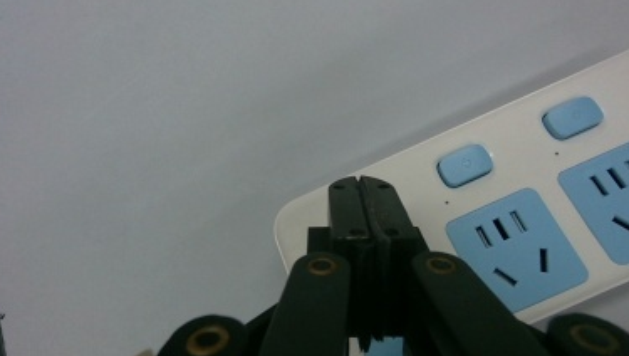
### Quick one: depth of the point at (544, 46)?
It's about 17.1 cm away.

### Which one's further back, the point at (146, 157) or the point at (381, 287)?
It's the point at (146, 157).

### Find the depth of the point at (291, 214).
Maybe 14.0 cm.

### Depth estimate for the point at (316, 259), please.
Around 7.4 cm.

